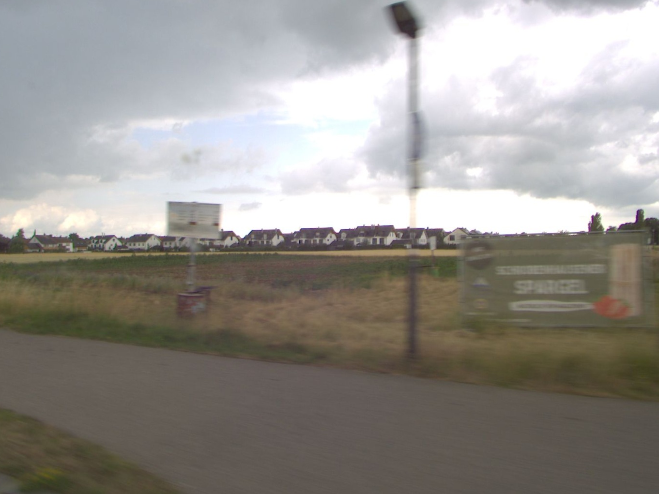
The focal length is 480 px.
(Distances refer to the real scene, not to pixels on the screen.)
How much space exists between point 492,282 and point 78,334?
8118mm

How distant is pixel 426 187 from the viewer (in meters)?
6.08

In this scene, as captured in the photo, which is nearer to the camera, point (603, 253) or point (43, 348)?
point (43, 348)

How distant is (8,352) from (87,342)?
47.2 inches

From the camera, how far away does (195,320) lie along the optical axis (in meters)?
8.83

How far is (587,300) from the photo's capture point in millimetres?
9534

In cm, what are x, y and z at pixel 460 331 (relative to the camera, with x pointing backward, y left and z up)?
(-905, -246, -152)

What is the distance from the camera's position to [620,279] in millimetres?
9464

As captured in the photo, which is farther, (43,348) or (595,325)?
(595,325)

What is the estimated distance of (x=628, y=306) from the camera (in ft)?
30.8

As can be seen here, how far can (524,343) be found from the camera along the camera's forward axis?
8.06 m

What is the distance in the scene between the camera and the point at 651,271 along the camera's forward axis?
368 inches

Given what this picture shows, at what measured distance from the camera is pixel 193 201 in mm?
9750

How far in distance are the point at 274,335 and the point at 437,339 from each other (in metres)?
2.87

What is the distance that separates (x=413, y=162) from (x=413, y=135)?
13.3 inches

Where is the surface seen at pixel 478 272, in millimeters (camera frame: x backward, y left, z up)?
(-9928, -3044, -508)

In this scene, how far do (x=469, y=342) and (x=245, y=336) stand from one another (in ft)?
11.9

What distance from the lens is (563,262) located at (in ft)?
31.7

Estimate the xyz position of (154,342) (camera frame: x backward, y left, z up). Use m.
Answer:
(-7.72, 2.91, -1.51)

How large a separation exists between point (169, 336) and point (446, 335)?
182 inches
